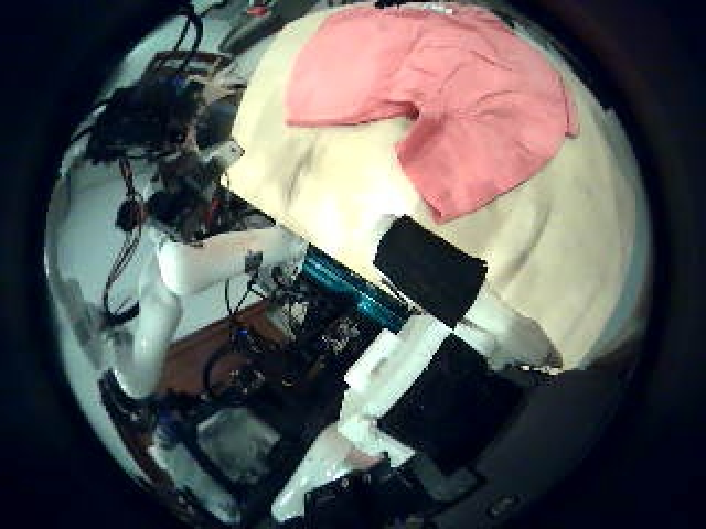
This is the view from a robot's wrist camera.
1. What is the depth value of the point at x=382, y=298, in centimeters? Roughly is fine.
37
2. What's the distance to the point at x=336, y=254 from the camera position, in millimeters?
338
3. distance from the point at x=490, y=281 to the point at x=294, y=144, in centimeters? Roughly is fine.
47
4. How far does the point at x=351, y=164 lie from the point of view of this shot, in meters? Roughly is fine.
0.27
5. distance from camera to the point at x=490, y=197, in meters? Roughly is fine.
0.18
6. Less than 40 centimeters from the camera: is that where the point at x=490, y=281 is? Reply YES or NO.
YES
